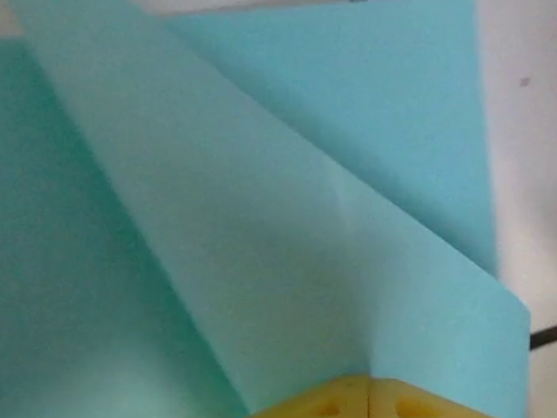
camera to the paper at [261, 227] distance pls
A: 4cm B: 9cm C: 2cm

B: 9cm

Would you say the spot at pixel [519, 57] sits under 20cm away from the camera?
A: No B: Yes

B: Yes

How far into the scene is the spot at pixel [89, 209], counting from the camera?
A: 4cm B: 16cm C: 8cm D: 30cm

C: 8cm

Which object has the greater depth, the spot at pixel [62, 101] or the spot at pixel [546, 5]?
A: the spot at pixel [546, 5] B: the spot at pixel [62, 101]

A: the spot at pixel [546, 5]

